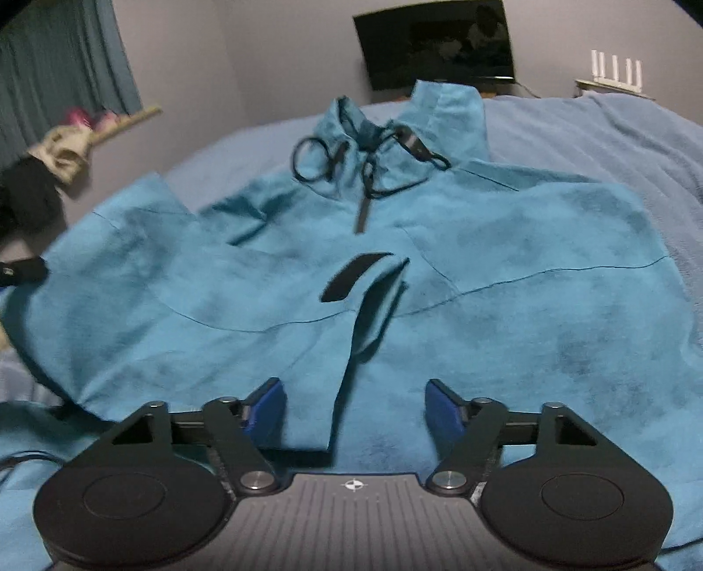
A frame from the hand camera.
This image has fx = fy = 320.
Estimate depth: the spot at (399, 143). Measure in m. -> approx. 0.362 m
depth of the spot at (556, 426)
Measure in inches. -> approx. 2.8 in
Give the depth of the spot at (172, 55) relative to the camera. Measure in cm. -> approx. 139.7 cm
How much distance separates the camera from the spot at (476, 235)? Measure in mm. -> approx. 241 mm
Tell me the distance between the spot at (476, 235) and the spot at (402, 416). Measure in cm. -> approx. 15.7 cm
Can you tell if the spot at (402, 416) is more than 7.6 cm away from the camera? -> yes
